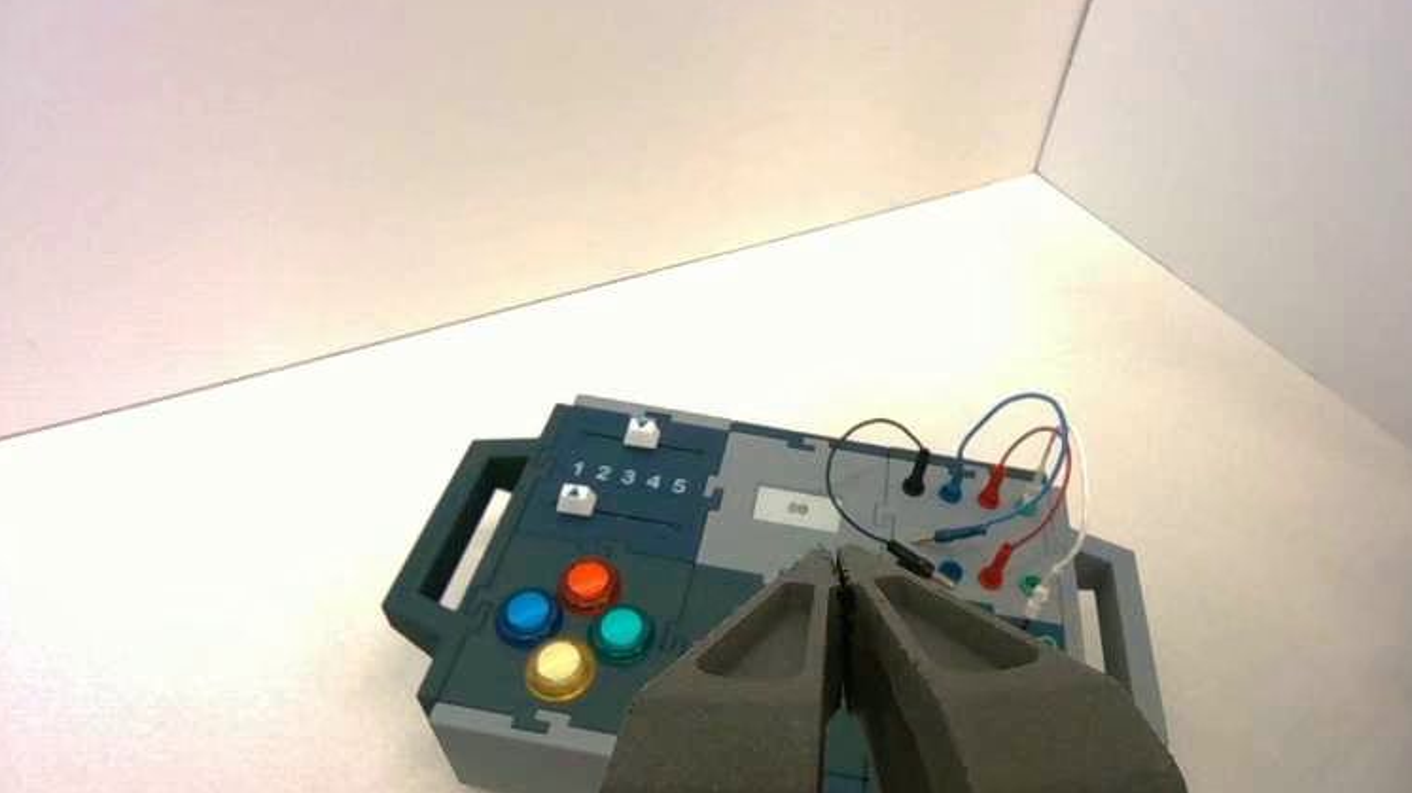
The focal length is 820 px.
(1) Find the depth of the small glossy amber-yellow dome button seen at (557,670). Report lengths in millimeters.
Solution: 382 mm
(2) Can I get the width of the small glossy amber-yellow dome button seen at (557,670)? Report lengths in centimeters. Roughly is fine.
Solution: 3 cm
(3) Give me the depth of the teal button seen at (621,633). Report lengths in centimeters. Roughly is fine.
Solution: 40 cm
